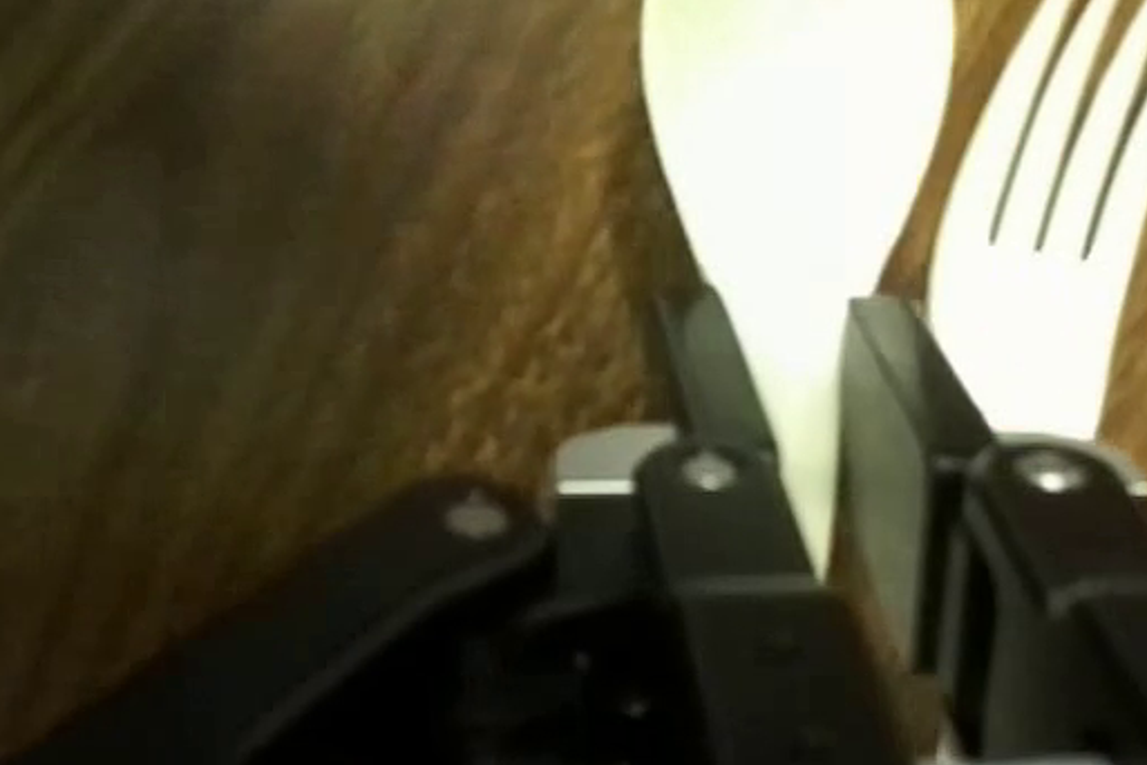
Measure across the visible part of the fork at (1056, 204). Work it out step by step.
Actual size ≈ 2.5 cm
Endpoints: (958, 176), (1143, 229)
Apparent size = √((1143 − 958)² + (229 − 176)²) = 192 px
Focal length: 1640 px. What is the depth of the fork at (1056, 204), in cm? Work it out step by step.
Depth = focal length × actual size / apparent size = 1640 × 2.5 / 192 = 21.4 cm
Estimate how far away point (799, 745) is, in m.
0.089
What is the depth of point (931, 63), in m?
0.192
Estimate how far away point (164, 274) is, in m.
0.184
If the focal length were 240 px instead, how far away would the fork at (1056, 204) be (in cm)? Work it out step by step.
Depth = focal length × actual size / apparent size = 240 × 2.5 / 192 = 3.1 cm
